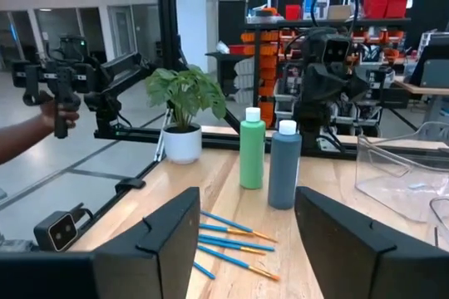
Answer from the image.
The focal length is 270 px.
(1) Let me know the depth of the grey-blue bottle at pixel <287, 139>.
Solution: 17.3 in.
(2) Can the hand, opened 3 in, get around the grey-blue bottle at pixel <287, 139>?
Solution: Yes.
(3) How long is the green bottle at pixel <254, 125> in reality?
Solution: 6.6 in.
(4) Teleop here, how wide is the green bottle at pixel <254, 125> so I can set the jaws?
Solution: 1.8 in.
(5) Measure longest side of the grey-blue bottle at pixel <287, 139>.
Solution: 6.4 in.
